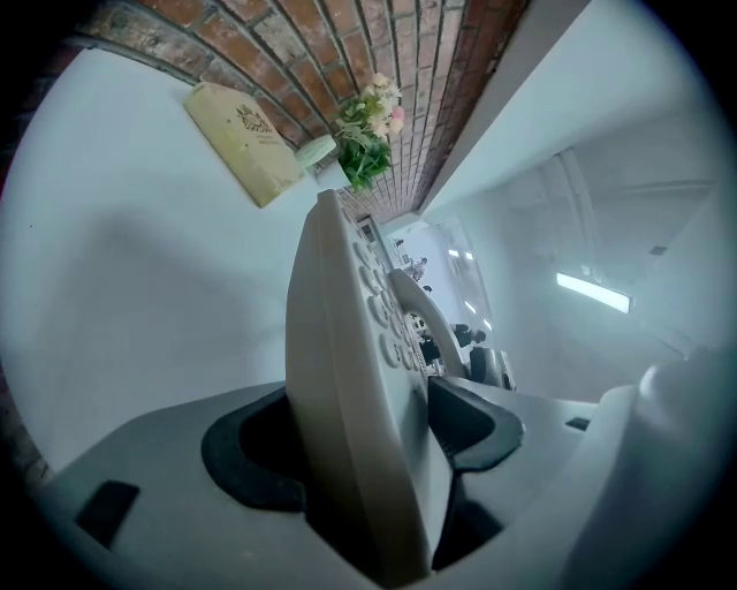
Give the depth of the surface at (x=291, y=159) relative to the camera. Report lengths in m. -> Around 0.278 metres.
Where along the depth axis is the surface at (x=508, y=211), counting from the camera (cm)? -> 230.9 centimetres, roughly.
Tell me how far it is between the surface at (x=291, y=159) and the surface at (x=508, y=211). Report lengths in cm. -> Somewhere around 344.8 centimetres.
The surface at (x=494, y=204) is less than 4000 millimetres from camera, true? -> Yes
